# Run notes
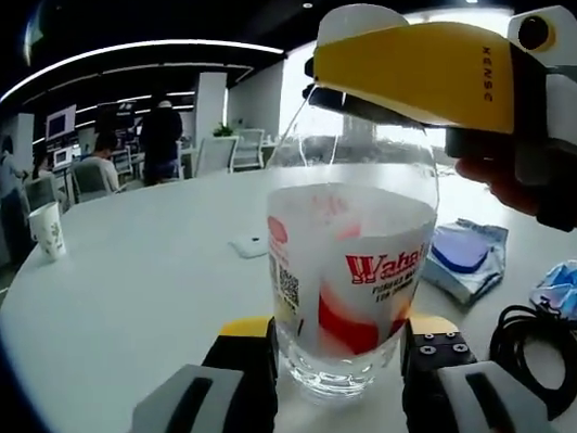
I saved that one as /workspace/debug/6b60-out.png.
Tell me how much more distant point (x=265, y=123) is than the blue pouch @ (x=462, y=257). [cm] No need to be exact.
435 cm.
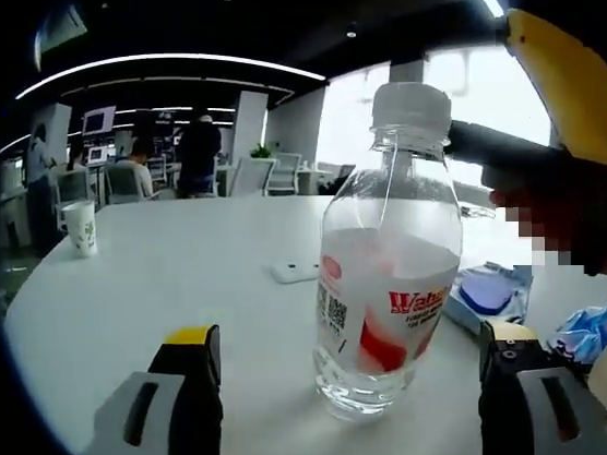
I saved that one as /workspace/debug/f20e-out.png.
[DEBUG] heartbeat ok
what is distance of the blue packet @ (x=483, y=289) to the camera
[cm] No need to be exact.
23 cm.
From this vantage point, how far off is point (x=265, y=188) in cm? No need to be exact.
217 cm.
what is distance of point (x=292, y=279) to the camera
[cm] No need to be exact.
28 cm.
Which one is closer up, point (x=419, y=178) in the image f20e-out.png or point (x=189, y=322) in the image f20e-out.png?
Point (x=419, y=178) in the image f20e-out.png.
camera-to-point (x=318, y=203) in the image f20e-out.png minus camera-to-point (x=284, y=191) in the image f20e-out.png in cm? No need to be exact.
-242 cm.
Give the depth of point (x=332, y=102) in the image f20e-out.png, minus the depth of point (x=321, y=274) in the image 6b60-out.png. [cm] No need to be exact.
391 cm.
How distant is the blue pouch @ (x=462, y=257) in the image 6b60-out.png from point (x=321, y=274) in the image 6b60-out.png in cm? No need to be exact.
24 cm.
